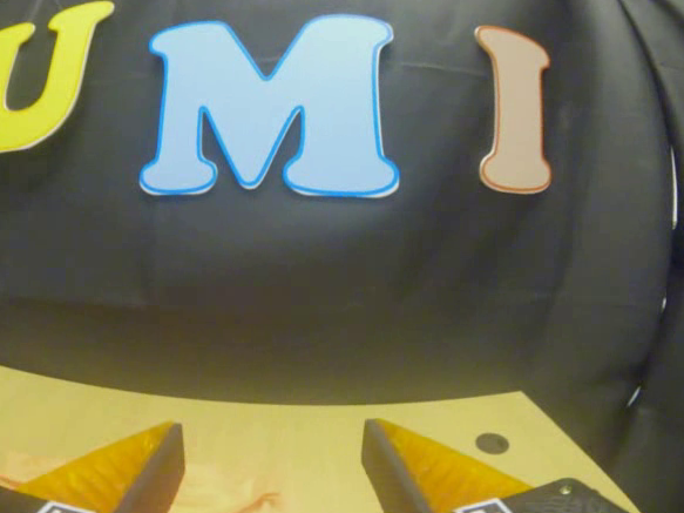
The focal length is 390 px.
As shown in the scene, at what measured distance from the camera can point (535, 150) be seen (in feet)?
1.701

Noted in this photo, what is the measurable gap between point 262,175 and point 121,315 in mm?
302

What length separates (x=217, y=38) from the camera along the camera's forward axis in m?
0.434

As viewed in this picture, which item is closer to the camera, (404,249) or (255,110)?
(255,110)

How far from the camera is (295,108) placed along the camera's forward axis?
1.527 ft

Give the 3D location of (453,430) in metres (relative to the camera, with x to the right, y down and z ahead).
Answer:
(0.180, 0.289, 0.493)

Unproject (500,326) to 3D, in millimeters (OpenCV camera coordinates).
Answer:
(265, 126, 571)

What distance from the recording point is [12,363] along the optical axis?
43.3 cm

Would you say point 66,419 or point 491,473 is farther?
point 66,419

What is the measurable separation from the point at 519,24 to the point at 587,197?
36.1cm

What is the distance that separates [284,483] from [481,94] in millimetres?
653

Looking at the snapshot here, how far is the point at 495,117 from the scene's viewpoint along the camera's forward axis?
0.501 meters

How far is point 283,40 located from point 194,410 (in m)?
0.628

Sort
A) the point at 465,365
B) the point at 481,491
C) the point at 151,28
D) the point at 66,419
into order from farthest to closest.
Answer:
the point at 465,365
the point at 151,28
the point at 66,419
the point at 481,491

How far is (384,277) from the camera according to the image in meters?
0.521

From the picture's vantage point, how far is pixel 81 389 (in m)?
0.453

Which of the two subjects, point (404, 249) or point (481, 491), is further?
point (404, 249)

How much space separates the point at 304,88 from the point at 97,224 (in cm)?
36.0

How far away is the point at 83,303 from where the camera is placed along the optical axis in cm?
44.8

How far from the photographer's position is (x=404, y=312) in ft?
1.758

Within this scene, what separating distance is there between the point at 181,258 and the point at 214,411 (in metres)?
0.259

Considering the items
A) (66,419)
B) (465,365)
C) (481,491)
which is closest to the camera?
(481,491)

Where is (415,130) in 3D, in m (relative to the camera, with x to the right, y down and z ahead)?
(0.109, -0.198, 0.494)
